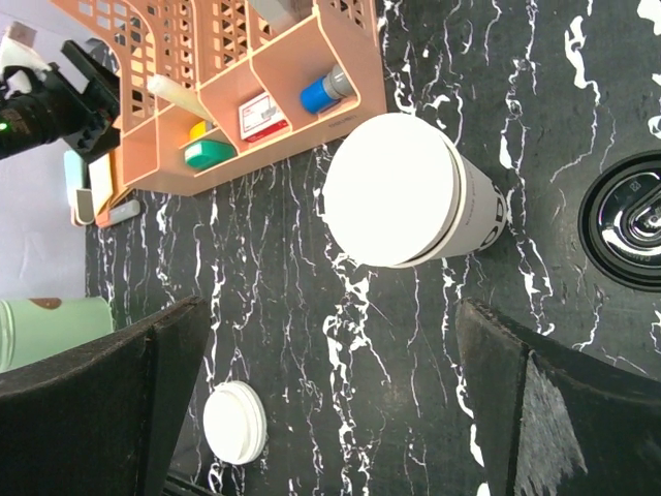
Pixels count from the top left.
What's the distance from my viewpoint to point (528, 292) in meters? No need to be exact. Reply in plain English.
Roughly 0.32 metres.
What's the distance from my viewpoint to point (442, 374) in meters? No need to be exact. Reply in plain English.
Roughly 0.36 metres.
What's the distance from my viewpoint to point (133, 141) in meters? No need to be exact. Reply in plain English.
Roughly 0.56 metres.
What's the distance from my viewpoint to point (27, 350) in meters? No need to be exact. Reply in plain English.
Roughly 0.65 metres.
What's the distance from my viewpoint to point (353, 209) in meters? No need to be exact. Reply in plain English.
Roughly 0.27 metres.
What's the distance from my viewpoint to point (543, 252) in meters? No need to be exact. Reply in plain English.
Roughly 0.32 metres.
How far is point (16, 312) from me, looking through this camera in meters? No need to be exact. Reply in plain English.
Looks like 0.65 metres.
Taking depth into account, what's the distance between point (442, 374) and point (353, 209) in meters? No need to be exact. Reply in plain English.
I'd say 0.18 metres.
